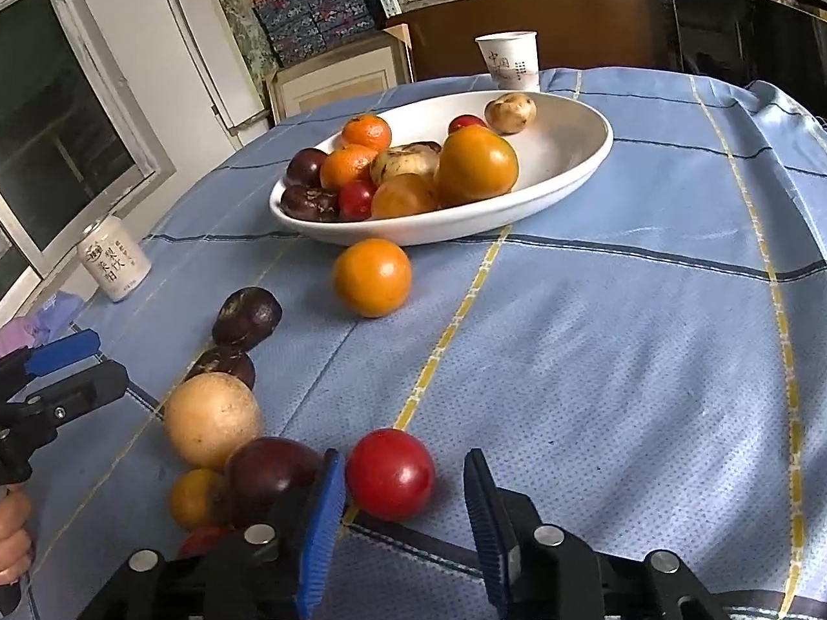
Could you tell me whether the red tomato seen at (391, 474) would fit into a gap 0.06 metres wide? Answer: Yes
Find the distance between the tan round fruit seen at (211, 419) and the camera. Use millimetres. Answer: Maybe 147 millimetres.
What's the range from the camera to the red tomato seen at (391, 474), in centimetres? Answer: The red tomato seen at (391, 474) sits about 11.7 centimetres away.
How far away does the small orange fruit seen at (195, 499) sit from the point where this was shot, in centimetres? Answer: Its depth is about 13.6 centimetres.
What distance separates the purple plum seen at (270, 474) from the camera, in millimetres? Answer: The depth is 119 millimetres.
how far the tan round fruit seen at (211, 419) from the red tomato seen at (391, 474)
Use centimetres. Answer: Around 8.1 centimetres.
